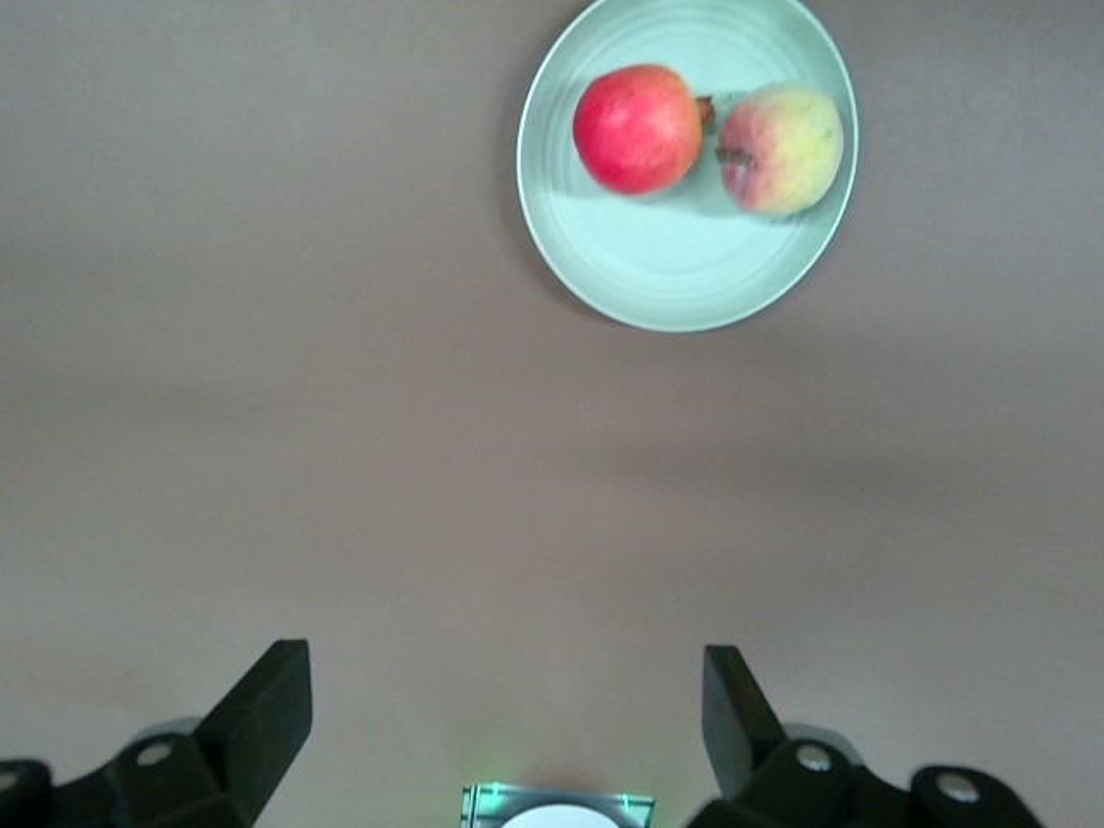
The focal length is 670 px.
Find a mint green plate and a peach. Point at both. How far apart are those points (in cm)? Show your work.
Mint green plate: pixel (668, 259), depth ≈ 48.0 cm
Peach: pixel (780, 142), depth ≈ 39.0 cm
Offset in the image plane ≈ 7.0 cm
Depth offset = 48.0 − 39.0 = 9.0 cm
Straight-line distance = √(offset in the image plane² + depth offset²) = √(7.0² + 9.0²) = 11.4 cm
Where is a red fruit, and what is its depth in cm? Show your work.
Location: (639, 116)
Edges: (609, 186), (667, 69)
Apparent size = √((667 − 609)² + (186 − 69)²) = 131 px
Physical size ≈ 7.4 cm
Depth = focal length × physical size ÷ apparent size = 670 × 7.4 ÷ 131 = 37.8 cm
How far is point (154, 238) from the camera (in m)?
0.48
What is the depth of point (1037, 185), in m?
0.47
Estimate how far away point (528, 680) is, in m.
0.62
